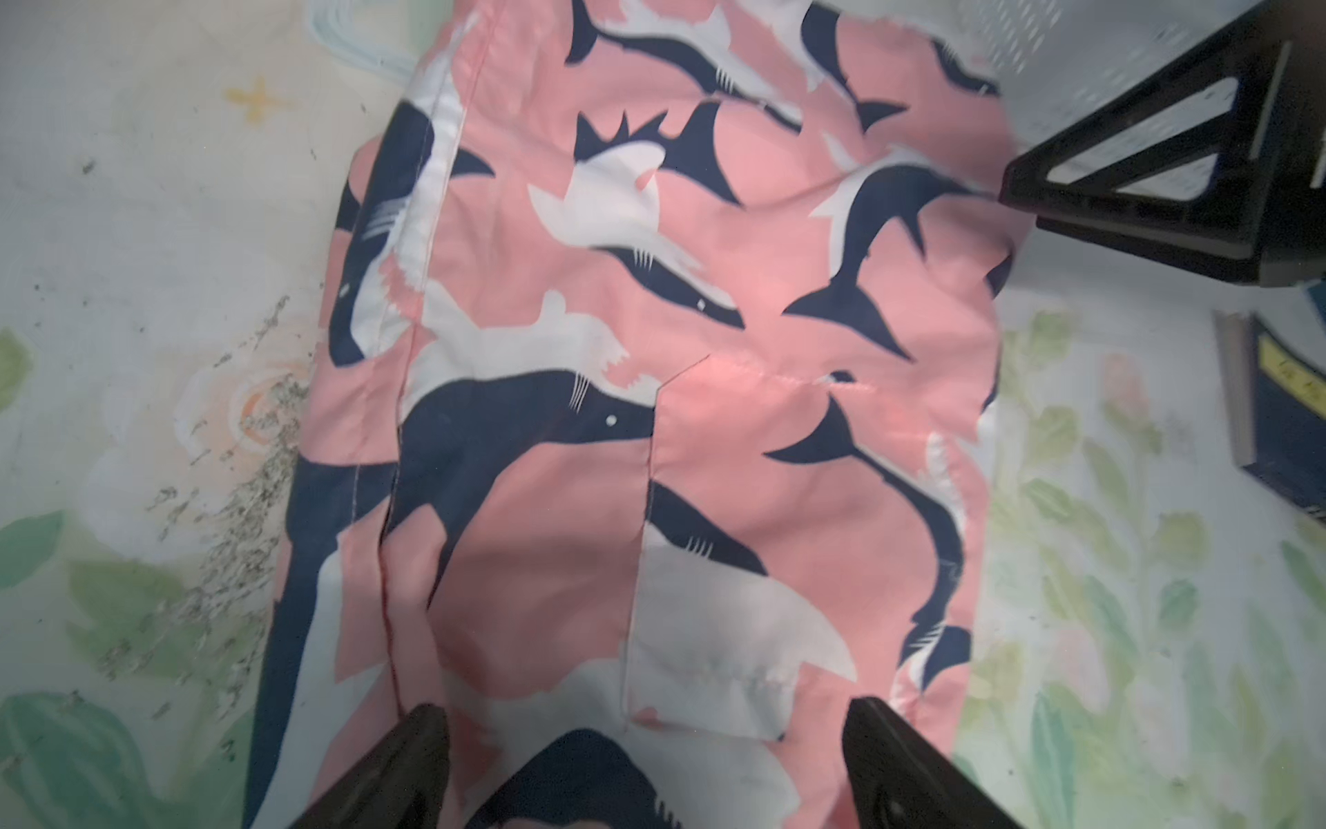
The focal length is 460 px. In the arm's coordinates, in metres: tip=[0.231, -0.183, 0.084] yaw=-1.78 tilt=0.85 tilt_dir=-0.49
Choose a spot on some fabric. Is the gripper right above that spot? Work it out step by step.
Fabric: pixel (642, 496)
Where the gripper would land: (606, 672)
Error right in the image ≈ 0.011 m
Error up in the image ≈ 0.049 m
Image right, in the arm's axes = (cos(yaw), sin(yaw)) = (cos(-1.78), sin(-1.78)) = (-0.208, -0.978)
Image up, in the arm's axes = (-sin(yaw), cos(yaw)) = (0.978, -0.208)
Move = error right · image right + error up · image up = 0.011 · (-0.208, -0.978) + 0.049 · (0.978, -0.208) = (0.046, -0.021) m
Target = tip + move = (0.231, -0.183) + (0.046, -0.021) = (0.277, -0.204) m
Length of the move = √(0.046² + (-0.021)²) = 0.051 m
Lined up (within 0.02 m)? 0.051 ≥ 0.02, so no
